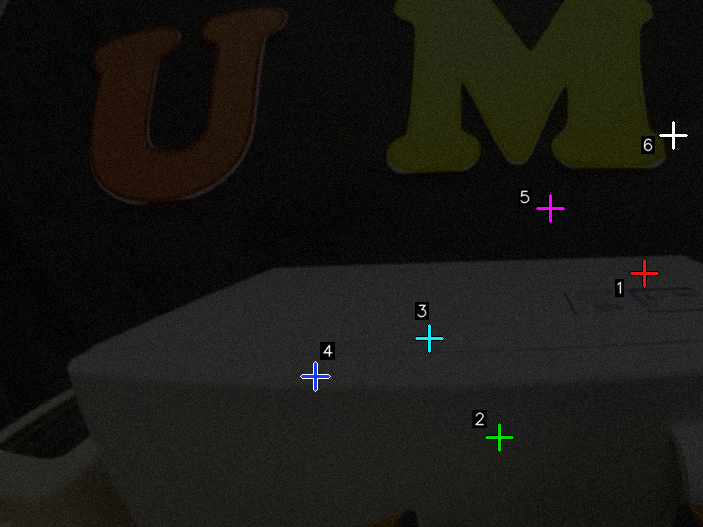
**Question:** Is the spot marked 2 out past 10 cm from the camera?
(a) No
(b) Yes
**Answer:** b

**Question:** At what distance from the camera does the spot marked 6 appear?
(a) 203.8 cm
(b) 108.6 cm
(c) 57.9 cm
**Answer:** c

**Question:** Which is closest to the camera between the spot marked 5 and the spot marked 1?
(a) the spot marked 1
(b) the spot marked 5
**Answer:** a

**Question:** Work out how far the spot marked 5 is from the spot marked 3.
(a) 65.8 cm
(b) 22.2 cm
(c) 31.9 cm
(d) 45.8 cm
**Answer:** d

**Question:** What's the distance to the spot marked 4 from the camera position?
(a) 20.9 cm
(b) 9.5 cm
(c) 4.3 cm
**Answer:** a

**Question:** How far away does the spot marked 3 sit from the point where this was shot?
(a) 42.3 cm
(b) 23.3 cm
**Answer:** b

